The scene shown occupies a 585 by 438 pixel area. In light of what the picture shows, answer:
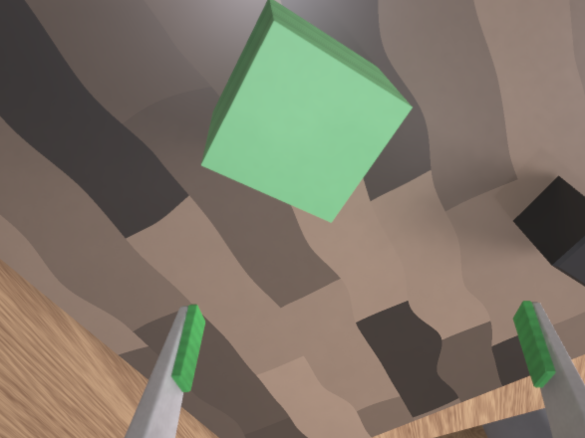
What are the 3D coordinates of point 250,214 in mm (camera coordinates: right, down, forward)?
(-15, -2, 169)

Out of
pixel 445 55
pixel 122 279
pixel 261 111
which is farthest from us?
pixel 122 279

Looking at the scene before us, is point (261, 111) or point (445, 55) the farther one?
point (445, 55)

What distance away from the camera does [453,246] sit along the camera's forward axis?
18.5 centimetres

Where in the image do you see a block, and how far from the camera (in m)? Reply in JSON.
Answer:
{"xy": [301, 115], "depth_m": 0.108}

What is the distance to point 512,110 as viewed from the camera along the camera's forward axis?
15.2 cm

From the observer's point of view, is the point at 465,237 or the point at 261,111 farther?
the point at 465,237

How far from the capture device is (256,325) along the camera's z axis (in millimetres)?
202

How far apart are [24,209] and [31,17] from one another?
65 mm

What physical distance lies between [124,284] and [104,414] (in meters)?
0.091

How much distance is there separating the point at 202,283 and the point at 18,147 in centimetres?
7.9

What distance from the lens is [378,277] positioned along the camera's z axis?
7.54 inches

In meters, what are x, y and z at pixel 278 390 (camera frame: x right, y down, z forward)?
(-0.007, 0.090, 0.230)

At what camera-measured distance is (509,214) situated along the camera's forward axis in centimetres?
17.8

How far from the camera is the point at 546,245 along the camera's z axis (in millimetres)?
158

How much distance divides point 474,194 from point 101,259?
14.8 centimetres

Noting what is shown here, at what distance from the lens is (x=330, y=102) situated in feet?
0.350

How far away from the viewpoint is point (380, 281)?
193mm
